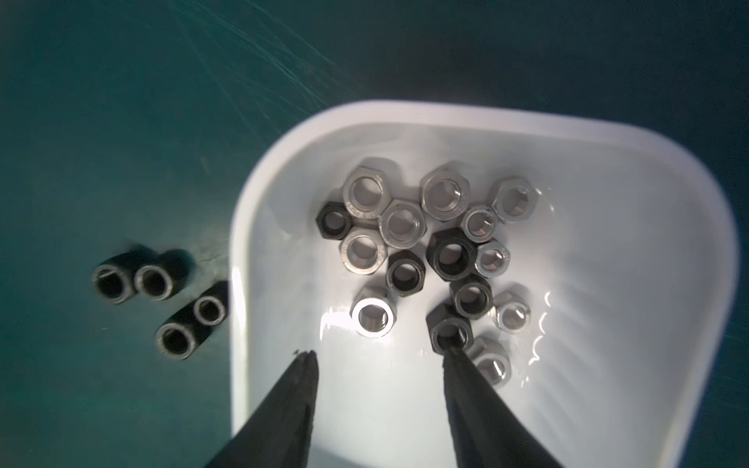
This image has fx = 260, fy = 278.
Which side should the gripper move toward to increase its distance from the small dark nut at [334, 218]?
Right

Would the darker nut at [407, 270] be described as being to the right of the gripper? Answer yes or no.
Yes

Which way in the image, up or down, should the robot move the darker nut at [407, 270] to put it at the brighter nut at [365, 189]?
Up

